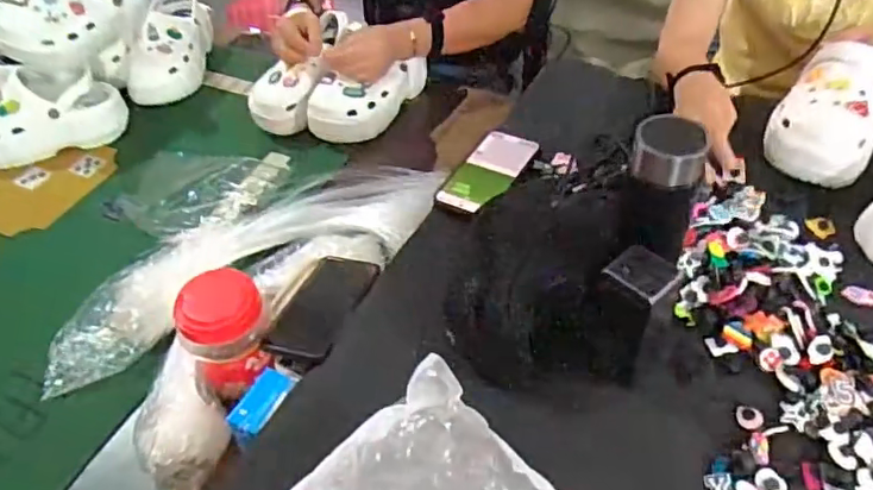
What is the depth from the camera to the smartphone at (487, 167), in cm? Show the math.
Edges: (519, 137), (454, 209)
Physical size across the view: about 12.1 cm
Size in the image = sqrt((519 - 454)^2 + (209 - 137)^2) = 97 px
Focal length: about 670 px
Depth = focal length * physical size / size in the image = 670 * 12.1 / 97 = 83.6 cm
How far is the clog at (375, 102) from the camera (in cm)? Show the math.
Edges: (306, 110), (423, 89)
Physical size across the view: about 19.6 cm
Size in the image = sqrt((423 - 306)^2 + (110 - 89)^2) = 119 px
Depth = focal length * physical size / size in the image = 670 * 19.6 / 119 = 110.4 cm
